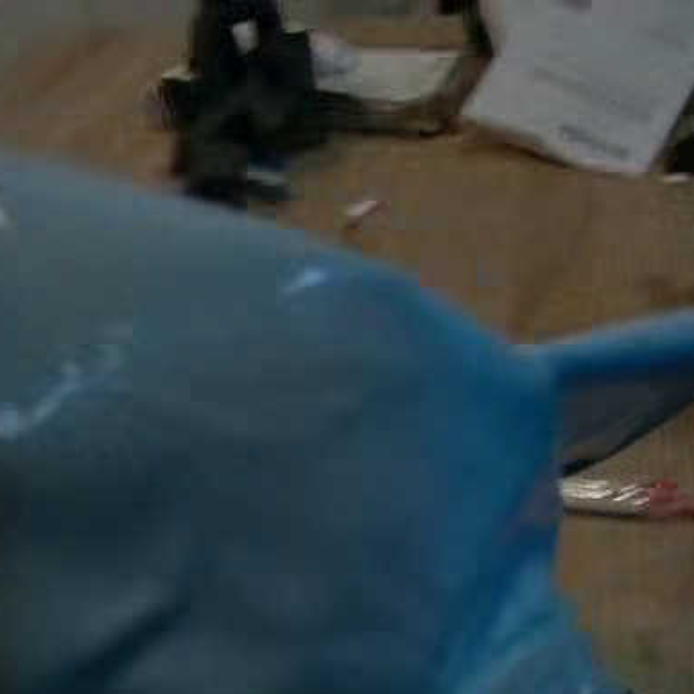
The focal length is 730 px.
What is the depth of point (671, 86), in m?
0.378
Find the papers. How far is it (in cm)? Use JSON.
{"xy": [605, 81], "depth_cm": 37.7}
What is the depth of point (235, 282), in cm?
6.2
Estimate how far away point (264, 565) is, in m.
0.062
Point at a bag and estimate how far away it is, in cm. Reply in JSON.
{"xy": [149, 538], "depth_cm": 5.8}
